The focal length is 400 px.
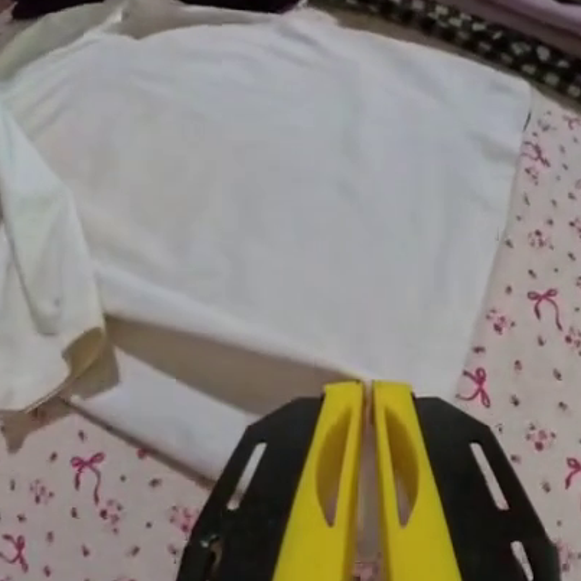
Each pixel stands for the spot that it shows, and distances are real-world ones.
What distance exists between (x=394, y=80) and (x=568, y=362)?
1.142ft

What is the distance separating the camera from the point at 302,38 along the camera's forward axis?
1.585 feet

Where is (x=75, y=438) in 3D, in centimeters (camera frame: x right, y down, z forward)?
(-16.8, 10.3, 27.7)

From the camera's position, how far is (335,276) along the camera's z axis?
0.312 metres

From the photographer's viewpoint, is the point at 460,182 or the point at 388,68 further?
the point at 388,68

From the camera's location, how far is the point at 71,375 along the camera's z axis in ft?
0.970

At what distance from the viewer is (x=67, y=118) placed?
18.05 inches

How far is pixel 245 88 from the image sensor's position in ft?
1.428

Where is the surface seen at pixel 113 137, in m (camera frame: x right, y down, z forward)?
(-0.194, -0.171, 0.422)

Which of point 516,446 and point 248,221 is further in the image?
point 248,221

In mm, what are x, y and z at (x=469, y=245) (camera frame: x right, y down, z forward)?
(145, -42, 316)

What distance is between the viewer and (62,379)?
292mm

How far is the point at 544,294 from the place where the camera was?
29.1 centimetres

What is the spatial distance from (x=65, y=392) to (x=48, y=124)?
0.358 metres

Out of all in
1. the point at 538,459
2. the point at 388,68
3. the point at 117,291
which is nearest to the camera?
the point at 538,459

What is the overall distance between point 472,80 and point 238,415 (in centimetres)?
44.3

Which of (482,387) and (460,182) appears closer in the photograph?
(482,387)

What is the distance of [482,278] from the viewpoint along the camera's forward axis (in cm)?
30.1

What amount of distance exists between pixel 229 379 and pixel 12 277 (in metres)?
0.245

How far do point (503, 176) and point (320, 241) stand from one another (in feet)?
0.623

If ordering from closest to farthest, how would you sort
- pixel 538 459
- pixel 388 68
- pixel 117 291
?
pixel 538 459 < pixel 117 291 < pixel 388 68

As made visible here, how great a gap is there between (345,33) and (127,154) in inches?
12.03

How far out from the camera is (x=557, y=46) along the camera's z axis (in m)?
0.389
